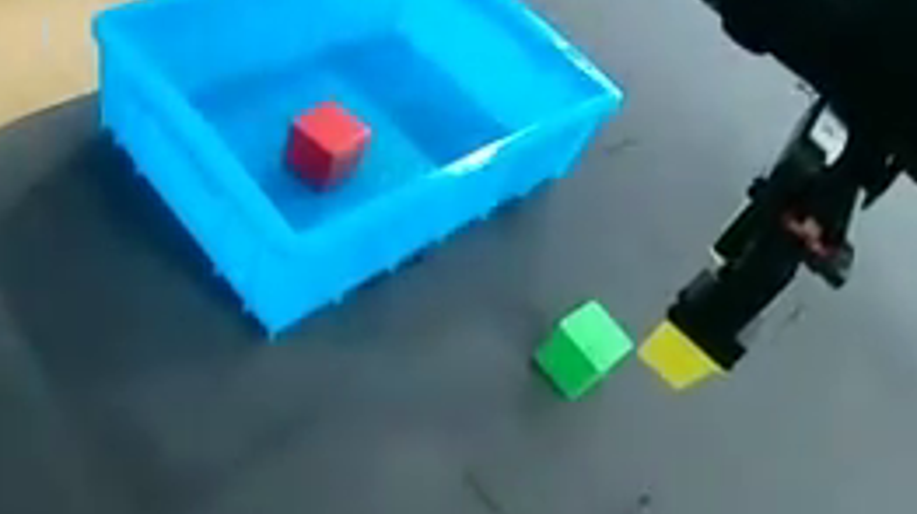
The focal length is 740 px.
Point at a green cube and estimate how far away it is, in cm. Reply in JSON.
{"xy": [582, 347], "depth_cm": 32.9}
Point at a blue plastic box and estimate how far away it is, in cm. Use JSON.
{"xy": [474, 99], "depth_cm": 43.6}
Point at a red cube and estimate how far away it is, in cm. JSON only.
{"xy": [327, 145], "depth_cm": 33.9}
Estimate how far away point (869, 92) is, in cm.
16.7
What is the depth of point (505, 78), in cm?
41.4
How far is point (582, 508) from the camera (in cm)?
32.1
